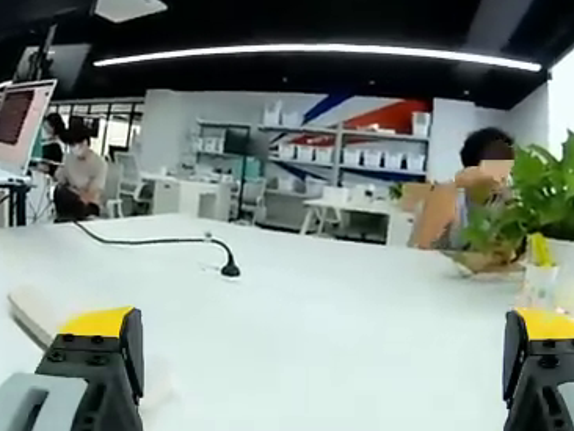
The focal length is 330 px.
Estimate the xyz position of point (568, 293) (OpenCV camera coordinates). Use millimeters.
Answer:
(502, 171, 432)

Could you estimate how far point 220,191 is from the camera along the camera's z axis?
4256 millimetres

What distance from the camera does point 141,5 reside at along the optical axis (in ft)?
8.679

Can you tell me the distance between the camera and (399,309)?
1.691 feet

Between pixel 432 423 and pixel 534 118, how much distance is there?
4771 mm

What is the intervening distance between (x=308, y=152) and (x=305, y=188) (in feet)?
1.946

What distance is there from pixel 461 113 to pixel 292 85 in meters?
2.950

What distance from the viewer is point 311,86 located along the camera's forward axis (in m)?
5.428

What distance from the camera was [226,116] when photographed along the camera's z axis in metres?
5.630

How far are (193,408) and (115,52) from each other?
214.16 inches

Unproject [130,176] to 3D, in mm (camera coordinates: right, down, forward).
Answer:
(-1902, -411, 3687)

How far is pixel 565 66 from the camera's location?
249.1cm

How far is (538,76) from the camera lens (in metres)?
3.186

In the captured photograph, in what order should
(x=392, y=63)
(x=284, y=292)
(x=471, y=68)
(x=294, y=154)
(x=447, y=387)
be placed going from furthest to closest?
(x=294, y=154) → (x=392, y=63) → (x=471, y=68) → (x=284, y=292) → (x=447, y=387)

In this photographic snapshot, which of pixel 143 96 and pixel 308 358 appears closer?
pixel 308 358

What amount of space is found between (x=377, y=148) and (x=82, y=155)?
415.6cm

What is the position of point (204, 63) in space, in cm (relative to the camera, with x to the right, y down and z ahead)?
(-142.3, -245.2, 494.2)

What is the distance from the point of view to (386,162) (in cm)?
491.4

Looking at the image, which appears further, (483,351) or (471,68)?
(471,68)

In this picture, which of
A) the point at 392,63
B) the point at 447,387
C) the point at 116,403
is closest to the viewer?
the point at 116,403

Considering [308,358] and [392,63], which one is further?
[392,63]

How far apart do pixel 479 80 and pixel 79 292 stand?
5.323 metres

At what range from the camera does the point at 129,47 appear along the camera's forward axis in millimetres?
4125
